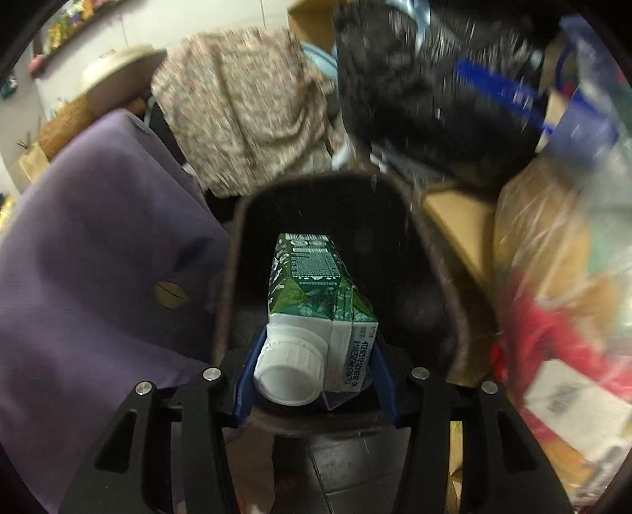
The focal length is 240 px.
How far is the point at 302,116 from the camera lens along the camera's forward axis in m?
0.589

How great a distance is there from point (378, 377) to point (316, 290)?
0.154 feet

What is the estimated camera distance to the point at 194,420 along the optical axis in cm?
5.4

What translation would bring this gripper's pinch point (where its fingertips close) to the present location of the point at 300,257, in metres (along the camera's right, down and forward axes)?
(-0.011, -0.042, 0.014)

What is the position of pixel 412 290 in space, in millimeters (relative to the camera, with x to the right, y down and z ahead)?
(108, 28, 260)

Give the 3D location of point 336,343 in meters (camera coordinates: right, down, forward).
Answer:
(0.008, 0.032, 0.096)

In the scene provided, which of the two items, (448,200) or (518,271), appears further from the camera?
(448,200)

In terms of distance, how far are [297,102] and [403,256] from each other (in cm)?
52.0

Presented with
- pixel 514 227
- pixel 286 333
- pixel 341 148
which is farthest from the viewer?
pixel 341 148

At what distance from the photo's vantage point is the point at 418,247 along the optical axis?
237mm

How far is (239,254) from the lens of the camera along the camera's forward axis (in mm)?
243

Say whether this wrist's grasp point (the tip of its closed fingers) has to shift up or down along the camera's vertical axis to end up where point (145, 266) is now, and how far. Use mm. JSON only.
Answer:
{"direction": "up", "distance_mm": 36}

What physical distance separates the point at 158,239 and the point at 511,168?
0.392m

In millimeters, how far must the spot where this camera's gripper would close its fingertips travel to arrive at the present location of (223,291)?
119

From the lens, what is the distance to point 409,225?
257mm

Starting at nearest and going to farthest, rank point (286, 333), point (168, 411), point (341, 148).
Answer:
point (168, 411)
point (286, 333)
point (341, 148)

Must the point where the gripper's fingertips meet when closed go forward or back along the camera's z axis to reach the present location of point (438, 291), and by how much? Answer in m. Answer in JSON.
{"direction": "forward", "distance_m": 0.069}

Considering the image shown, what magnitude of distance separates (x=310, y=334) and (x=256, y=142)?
0.640m

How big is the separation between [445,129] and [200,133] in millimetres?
579

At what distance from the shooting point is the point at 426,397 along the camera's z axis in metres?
0.063

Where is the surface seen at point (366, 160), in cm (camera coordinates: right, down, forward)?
(8.7, -18.6, 39.2)

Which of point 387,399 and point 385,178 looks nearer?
point 387,399

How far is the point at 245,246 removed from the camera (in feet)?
0.859

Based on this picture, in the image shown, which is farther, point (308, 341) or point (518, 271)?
point (518, 271)

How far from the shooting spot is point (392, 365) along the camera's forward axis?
0.084 m

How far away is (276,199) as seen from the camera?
0.317m

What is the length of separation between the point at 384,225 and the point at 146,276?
0.969ft
